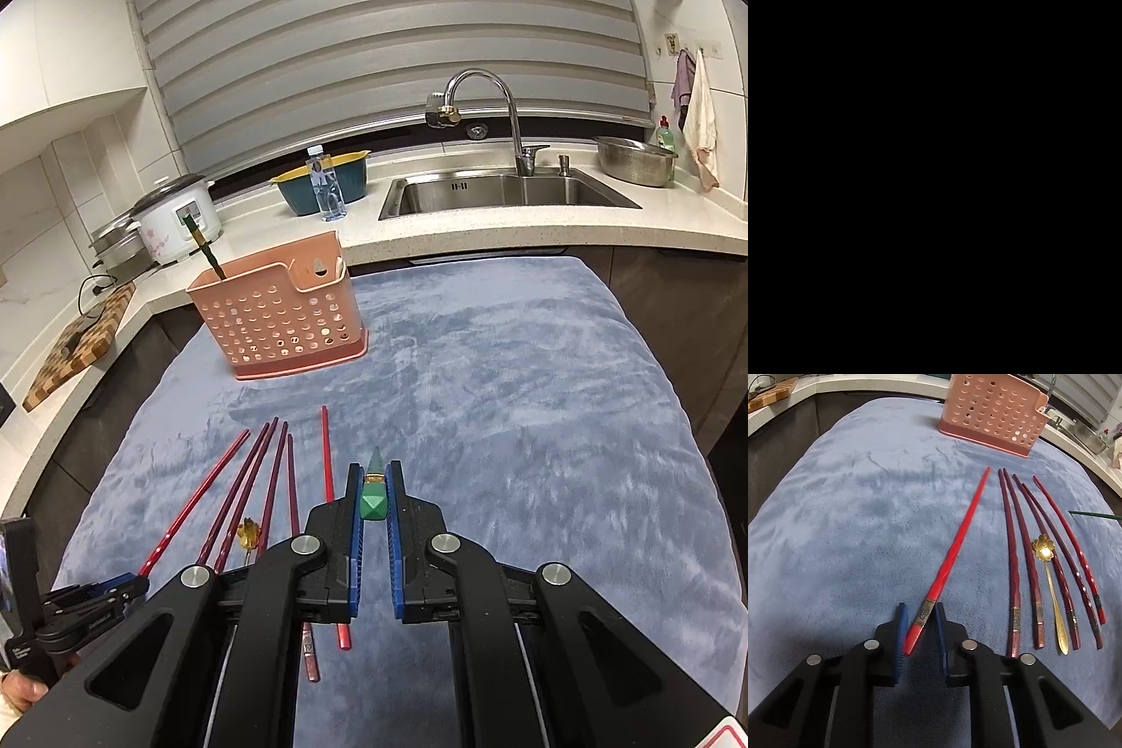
Looking at this photo, would you say pixel x=925, y=702 is nearer to the camera than the bright red chopstick at x=951, y=555?
Answer: Yes.
depth check: the pink perforated utensil holder at x=994, y=407 beyond pixel x=899, y=635?
Answer: Yes.
Tell me which of the flower-shaped bowl at x=1044, y=548 and the blue cloth at x=844, y=529 sits nearer to the lens.
Answer: blue cloth
closer one? pixel x=907, y=482 / pixel x=901, y=424
Answer: pixel x=907, y=482
Distance between pixel x=907, y=482 and pixel x=818, y=505 please
I need it in metres.
Answer: 0.088
Would you say pixel x=781, y=617 lies more than 0.044 m from where the camera is?
Answer: Yes.
